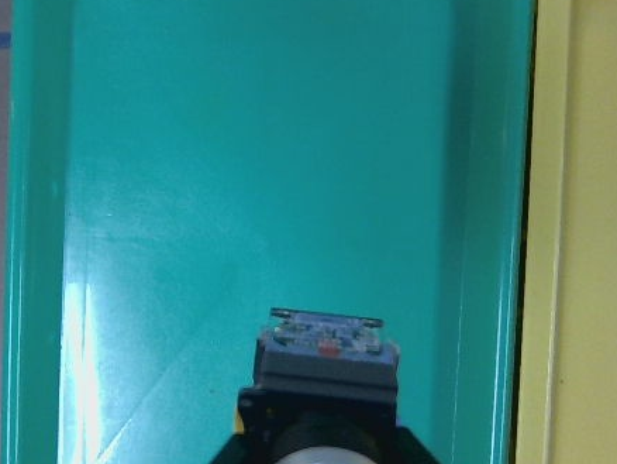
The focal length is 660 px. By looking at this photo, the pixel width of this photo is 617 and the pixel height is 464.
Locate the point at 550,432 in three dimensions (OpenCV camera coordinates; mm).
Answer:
(123, 102, 343)

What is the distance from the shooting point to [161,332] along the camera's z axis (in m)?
0.34

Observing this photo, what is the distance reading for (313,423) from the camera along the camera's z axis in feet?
0.48

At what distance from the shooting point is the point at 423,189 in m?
0.34

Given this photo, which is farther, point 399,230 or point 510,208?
point 399,230

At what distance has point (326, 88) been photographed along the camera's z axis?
0.34 metres

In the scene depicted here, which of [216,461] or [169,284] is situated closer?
[216,461]

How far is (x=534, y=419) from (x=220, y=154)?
0.658ft

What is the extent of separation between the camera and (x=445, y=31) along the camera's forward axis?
33.6cm

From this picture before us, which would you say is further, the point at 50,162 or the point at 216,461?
the point at 50,162

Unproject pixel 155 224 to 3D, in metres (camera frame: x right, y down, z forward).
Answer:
(-0.080, -0.004, 0.340)

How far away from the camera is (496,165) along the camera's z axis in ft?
1.05

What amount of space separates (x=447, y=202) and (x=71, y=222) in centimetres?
19.6

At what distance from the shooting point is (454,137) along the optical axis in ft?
1.11

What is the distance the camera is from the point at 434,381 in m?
0.34

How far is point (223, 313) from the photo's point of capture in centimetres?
34.2

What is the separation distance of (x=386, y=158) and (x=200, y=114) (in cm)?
9.9

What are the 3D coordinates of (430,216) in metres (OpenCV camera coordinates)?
(0.062, -0.008, 0.339)

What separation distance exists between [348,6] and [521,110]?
101 mm

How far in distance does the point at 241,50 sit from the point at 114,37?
0.07 metres
